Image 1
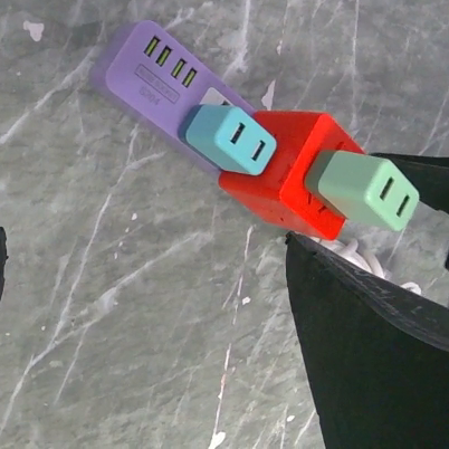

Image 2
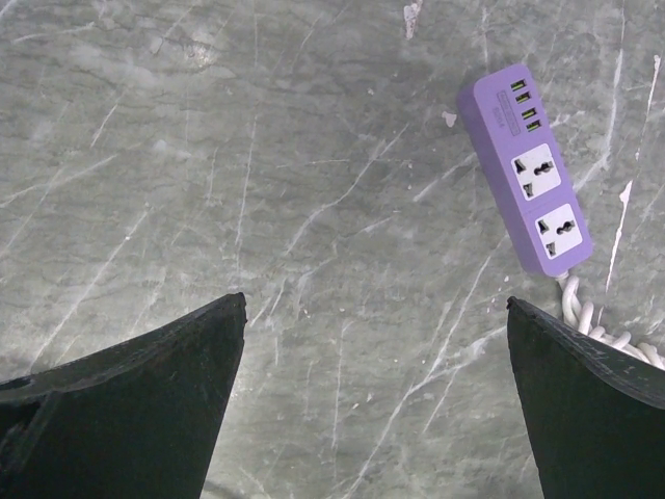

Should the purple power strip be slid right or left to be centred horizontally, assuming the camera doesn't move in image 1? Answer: Right
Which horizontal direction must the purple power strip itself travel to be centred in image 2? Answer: Left
